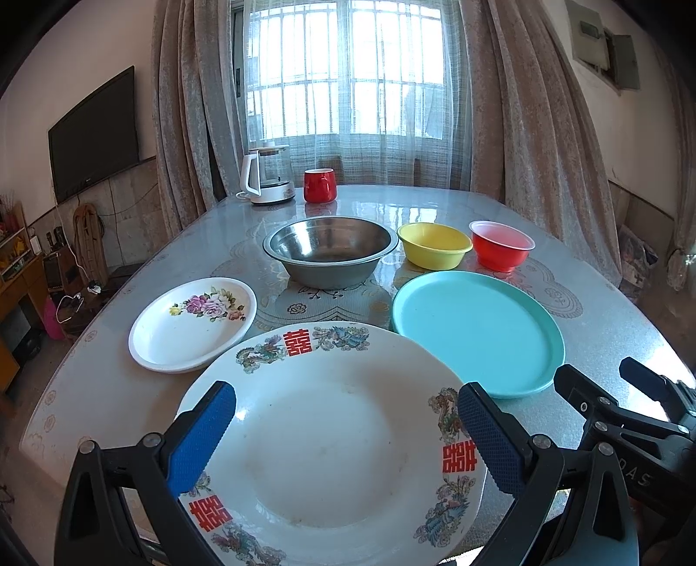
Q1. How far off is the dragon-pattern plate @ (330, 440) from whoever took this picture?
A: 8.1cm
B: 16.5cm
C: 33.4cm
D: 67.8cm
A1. B

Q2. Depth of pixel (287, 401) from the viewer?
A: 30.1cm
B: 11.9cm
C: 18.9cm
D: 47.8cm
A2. C

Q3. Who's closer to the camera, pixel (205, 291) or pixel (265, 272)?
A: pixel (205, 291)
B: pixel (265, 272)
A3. A

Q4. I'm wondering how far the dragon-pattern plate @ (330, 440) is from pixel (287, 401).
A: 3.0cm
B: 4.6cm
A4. B

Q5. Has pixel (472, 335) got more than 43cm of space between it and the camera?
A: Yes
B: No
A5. B

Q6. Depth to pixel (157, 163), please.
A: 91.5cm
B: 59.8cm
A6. A

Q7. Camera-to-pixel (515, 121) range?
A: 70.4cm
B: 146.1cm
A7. A

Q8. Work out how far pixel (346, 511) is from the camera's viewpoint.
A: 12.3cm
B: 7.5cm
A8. A

